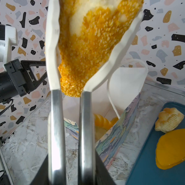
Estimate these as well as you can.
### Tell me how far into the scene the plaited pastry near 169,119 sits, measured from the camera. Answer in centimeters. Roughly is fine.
38 centimeters

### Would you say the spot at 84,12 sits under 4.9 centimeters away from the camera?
nope

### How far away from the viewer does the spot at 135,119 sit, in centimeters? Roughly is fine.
48 centimeters

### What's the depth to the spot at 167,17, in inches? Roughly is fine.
16 inches

